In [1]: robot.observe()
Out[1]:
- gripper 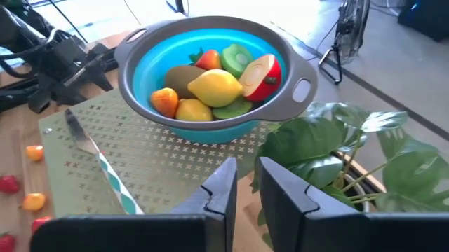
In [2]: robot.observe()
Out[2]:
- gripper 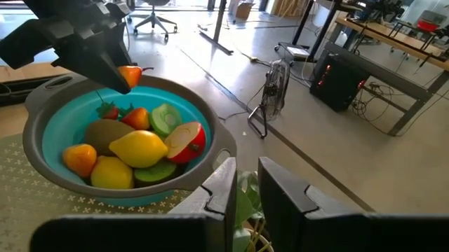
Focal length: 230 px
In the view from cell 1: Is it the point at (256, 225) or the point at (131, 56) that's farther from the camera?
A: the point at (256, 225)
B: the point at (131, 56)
A

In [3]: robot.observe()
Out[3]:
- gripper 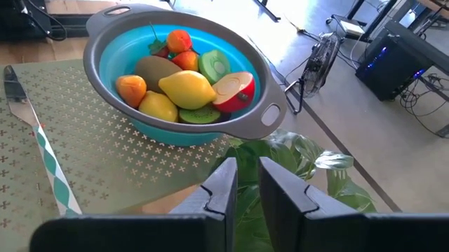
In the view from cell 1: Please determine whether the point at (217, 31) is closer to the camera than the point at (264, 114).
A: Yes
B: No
B

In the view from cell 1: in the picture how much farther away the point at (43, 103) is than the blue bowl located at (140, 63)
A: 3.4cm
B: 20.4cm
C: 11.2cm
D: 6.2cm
C

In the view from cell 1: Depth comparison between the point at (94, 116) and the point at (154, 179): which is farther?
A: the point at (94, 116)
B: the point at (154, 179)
A

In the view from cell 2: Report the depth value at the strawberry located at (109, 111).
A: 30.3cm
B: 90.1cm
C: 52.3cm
A

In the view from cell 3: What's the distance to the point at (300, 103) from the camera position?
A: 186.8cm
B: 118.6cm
A

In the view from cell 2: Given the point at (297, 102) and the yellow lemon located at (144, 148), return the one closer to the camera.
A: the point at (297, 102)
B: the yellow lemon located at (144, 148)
B

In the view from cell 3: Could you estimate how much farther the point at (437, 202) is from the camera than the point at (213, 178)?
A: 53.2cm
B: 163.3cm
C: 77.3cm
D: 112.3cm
B

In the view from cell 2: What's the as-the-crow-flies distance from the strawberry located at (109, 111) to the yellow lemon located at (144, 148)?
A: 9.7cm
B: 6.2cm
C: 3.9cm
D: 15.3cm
A

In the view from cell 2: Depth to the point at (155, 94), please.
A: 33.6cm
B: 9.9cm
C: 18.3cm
A

